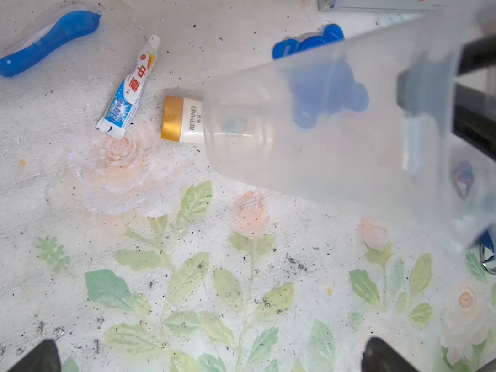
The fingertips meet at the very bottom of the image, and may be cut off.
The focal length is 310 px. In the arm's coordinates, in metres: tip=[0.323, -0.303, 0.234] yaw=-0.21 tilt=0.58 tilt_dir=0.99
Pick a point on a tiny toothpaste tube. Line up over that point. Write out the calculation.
Tiny toothpaste tube: at (122, 108)
Spot straight below the gripper: (163, 252)
Offset right in the image ≈ -0.042 m
Offset up in the image ≈ 0.136 m
Image right, in the arm's axes = (cos(yaw), sin(yaw)) = (cos(-0.21), sin(-0.21)) = (0.978, -0.208)
Image up, in the arm's axes = (-sin(yaw), cos(yaw)) = (0.208, 0.978)
Move = offset right · image right + offset up · image up = -0.042 · (0.978, -0.208) + 0.136 · (0.208, 0.978) = (-0.013, 0.142) m
Target = tip + move = (0.323, -0.303) + (-0.013, 0.142) = (0.310, -0.161) m
Distance to move = √((-0.013)² + 0.142²) = 0.143 m
Already lined up (within 0.02 m)? 0.143 ≥ 0.02, so no
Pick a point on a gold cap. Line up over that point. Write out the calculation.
Gold cap: at (174, 104)
Spot straight below the gripper: (163, 252)
Offset right in the image ≈ 0.008 m
Offset up in the image ≈ 0.140 m
Image right, in the arm's axes = (cos(yaw), sin(yaw)) = (cos(-0.21), sin(-0.21)) = (0.978, -0.208)
Image up, in the arm's axes = (-sin(yaw), cos(yaw)) = (0.208, 0.978)
Move = offset right · image right + offset up · image up = 0.008 · (0.978, -0.208) + 0.140 · (0.208, 0.978) = (0.037, 0.135) m
Target = tip + move = (0.323, -0.303) + (0.037, 0.135) = (0.360, -0.168) m
Distance to move = √(0.037² + 0.135²) = 0.140 m
Already lined up (within 0.02 m)? 0.140 ≥ 0.02, so no
